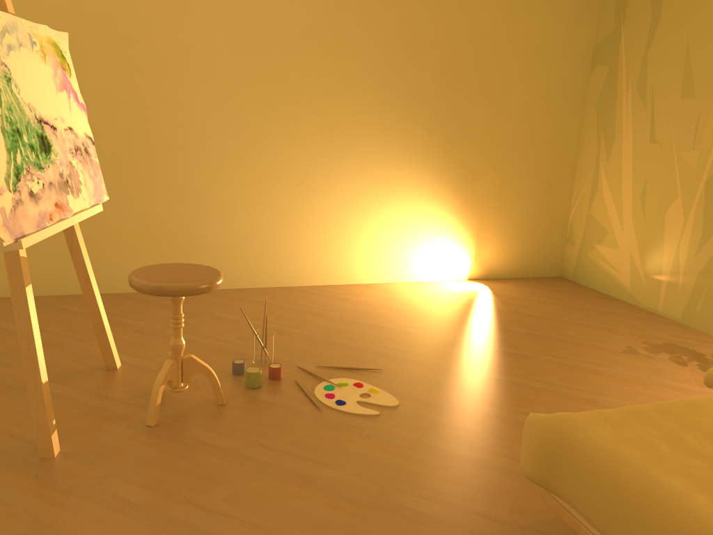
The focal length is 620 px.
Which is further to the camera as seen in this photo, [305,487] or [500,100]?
[500,100]

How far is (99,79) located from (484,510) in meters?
3.12

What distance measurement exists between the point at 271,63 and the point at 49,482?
9.21 feet

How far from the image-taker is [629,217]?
4392 millimetres

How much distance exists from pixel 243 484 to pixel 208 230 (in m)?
2.32

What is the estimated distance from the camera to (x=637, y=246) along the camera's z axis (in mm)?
4336

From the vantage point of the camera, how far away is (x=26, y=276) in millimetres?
2036

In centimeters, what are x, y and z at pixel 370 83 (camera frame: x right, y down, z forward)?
(10, -123, 415)

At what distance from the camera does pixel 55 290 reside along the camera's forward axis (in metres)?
3.78

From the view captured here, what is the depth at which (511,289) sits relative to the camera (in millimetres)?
4589

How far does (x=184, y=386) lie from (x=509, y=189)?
3.12m

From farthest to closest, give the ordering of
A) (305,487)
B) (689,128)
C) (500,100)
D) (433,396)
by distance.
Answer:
(500,100) → (689,128) → (433,396) → (305,487)

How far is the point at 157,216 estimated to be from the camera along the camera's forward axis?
388 cm

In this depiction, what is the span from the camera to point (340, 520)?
1832mm

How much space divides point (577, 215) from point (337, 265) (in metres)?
2.00

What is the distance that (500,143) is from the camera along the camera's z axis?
461 centimetres

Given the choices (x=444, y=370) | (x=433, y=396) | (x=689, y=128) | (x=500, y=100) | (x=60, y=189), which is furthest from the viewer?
(x=500, y=100)

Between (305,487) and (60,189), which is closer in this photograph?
(305,487)

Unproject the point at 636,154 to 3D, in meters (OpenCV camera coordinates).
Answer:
(1.96, -0.79, 4.32)

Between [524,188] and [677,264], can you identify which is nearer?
[677,264]

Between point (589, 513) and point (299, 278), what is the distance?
3.05m

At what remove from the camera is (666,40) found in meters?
4.06

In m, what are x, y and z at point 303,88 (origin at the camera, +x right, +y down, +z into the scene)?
(-0.34, -1.16, 4.01)
